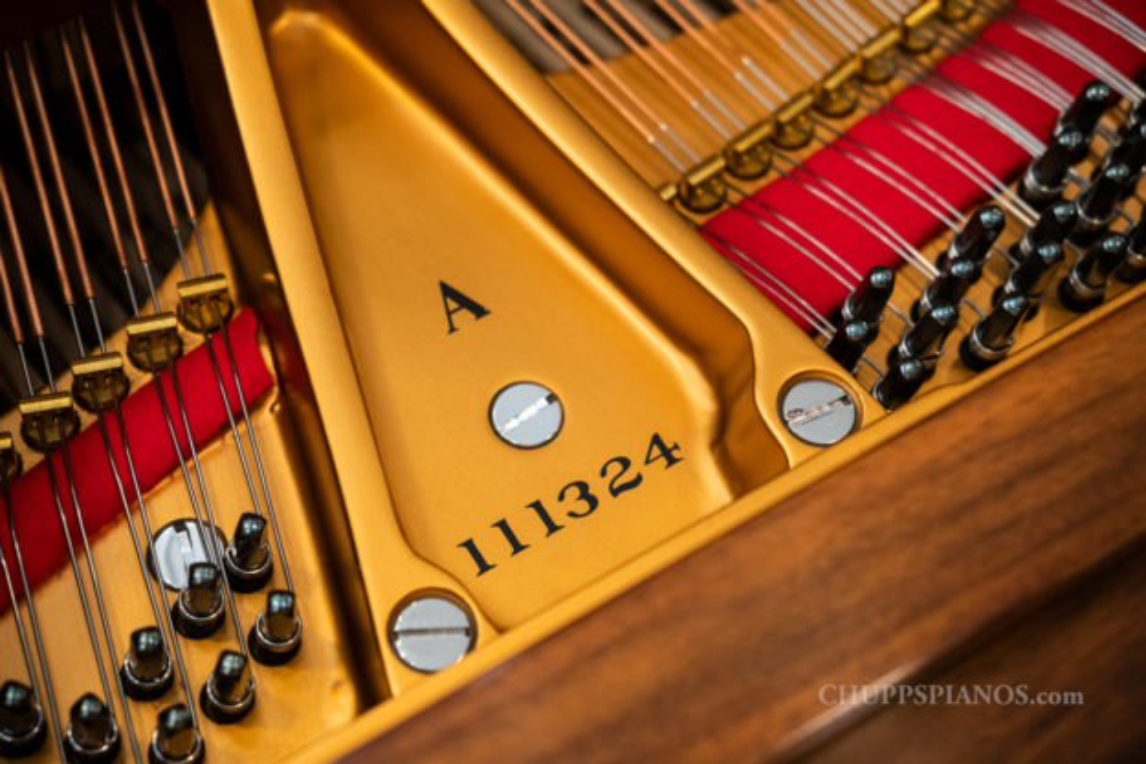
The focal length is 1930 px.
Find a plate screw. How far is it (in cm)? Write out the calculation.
Position in the image: (431, 633)
Opposite edges: (391, 640), (473, 627)
Apparent size = √((473 - 391)² + (640 - 627)²) = 83 px
Actual size ≈ 1.7 cm
Depth = focal length × actual size / apparent size = 1930 × 1.7 / 83 = 39.5 cm
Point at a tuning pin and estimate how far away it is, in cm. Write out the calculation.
Position in the image: (1099, 204)
Opposite edges: (1079, 244), (1121, 165)
Apparent size = √((1121 - 1079)² + (244 - 165)²) = 89 px
Actual size ≈ 2.1 cm
Depth = focal length × actual size / apparent size = 1930 × 2.1 / 89 = 45.5 cm
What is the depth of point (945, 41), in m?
0.518
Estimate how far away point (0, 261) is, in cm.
45.5
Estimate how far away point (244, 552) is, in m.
0.406
